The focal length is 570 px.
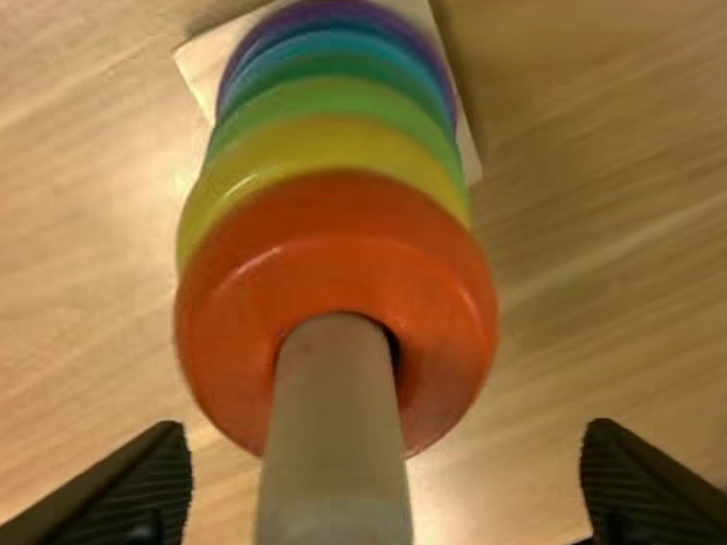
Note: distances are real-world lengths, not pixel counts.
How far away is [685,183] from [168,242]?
0.721ft

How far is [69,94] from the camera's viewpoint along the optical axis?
0.205 meters

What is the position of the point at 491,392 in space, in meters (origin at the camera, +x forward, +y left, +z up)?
(0.281, -0.064, -0.060)

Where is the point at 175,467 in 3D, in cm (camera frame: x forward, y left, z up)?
(7.7, 2.6, -2.7)

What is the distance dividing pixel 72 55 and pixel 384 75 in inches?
5.08

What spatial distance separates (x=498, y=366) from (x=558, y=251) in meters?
0.065

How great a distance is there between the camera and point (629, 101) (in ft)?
0.715

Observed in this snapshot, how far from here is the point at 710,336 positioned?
27.4 cm

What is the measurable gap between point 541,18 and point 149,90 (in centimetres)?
14.5

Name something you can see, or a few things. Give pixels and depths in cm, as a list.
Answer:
- shared tower (335, 260): 8.2 cm

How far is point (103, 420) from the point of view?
0.898ft

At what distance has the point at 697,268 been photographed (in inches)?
10.06

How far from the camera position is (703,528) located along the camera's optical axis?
0.195 ft

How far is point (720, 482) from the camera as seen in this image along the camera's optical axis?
1.062 ft

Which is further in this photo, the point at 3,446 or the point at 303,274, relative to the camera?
the point at 3,446

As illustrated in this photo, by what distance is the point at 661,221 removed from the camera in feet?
0.798

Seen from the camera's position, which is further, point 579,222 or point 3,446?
point 3,446

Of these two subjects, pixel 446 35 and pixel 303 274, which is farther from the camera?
pixel 446 35
